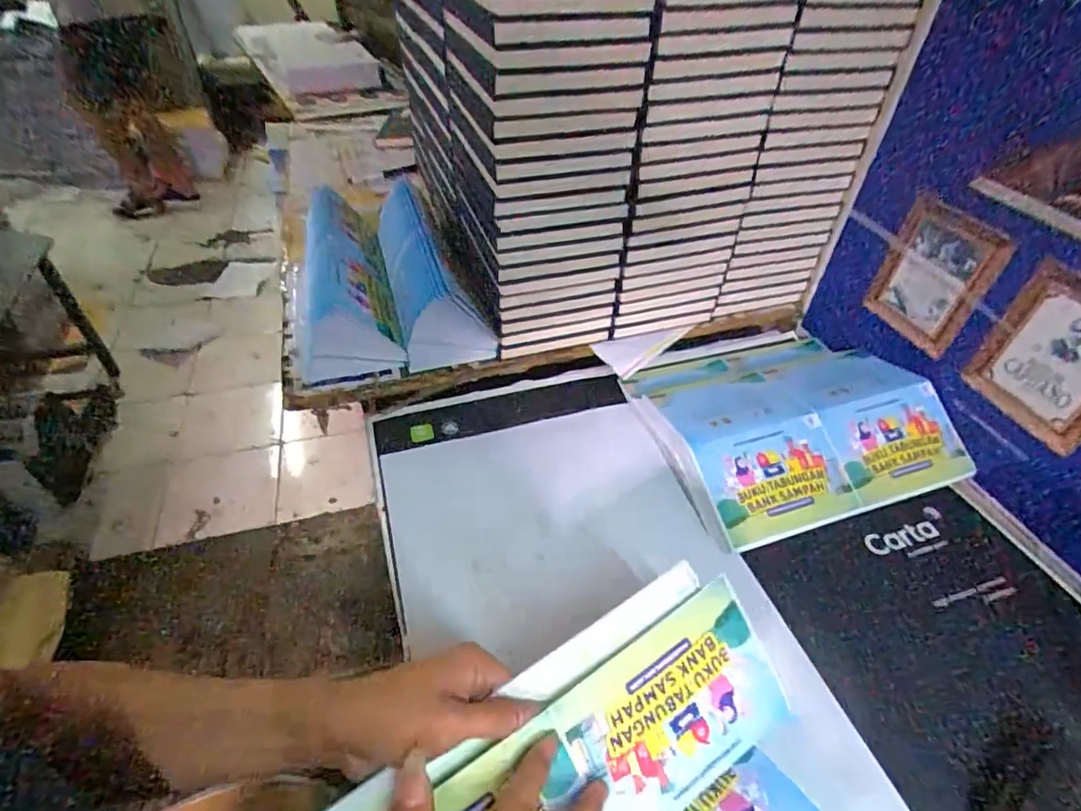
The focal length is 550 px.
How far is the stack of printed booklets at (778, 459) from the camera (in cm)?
65.4
